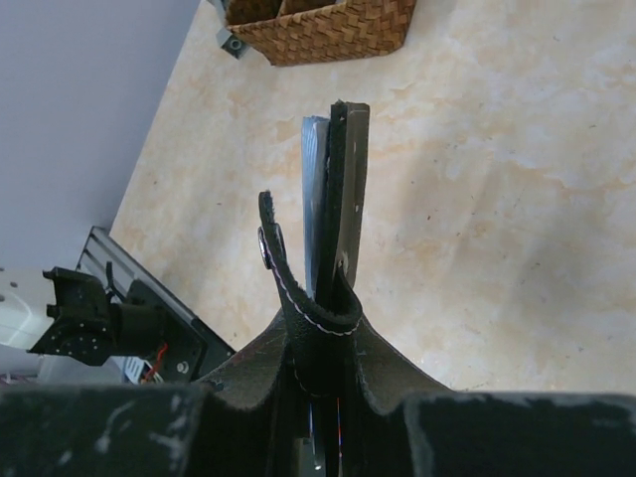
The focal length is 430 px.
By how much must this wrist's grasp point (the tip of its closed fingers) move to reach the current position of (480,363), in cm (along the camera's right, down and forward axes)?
(11.3, 6.7, 14.9)

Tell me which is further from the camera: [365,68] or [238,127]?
[238,127]

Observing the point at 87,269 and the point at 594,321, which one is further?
the point at 87,269

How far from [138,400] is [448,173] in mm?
342

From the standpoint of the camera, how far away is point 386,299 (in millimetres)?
358

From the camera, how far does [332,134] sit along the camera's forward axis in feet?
0.292

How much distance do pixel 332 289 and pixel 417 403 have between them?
0.221 feet

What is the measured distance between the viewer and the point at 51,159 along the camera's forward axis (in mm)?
672

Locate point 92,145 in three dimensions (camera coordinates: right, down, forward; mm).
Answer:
(-362, -149, 703)

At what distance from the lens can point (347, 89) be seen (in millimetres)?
442

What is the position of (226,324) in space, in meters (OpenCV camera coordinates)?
(-0.102, 0.096, 0.482)

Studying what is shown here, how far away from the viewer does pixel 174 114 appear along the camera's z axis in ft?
2.186

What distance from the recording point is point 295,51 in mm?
460

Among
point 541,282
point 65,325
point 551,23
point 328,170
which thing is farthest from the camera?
point 65,325

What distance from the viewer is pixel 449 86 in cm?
36.3

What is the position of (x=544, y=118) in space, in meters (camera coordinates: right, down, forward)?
(0.165, -0.087, 0.306)

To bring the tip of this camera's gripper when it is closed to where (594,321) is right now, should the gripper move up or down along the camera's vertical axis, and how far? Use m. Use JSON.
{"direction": "down", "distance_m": 0.030}

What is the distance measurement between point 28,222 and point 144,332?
1.080 ft

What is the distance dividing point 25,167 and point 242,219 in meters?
0.390

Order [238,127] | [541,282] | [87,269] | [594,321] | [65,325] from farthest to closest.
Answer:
[87,269] > [238,127] > [65,325] > [541,282] > [594,321]

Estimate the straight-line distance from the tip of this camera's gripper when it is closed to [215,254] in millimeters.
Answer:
394

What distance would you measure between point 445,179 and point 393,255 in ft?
0.251

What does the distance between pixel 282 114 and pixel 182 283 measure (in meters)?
0.246

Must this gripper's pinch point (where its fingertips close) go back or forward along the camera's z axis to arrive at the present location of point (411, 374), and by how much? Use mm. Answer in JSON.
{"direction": "back", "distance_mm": 71}

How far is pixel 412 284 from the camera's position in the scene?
1.134ft

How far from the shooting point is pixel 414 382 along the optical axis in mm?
74

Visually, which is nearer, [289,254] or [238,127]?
[289,254]
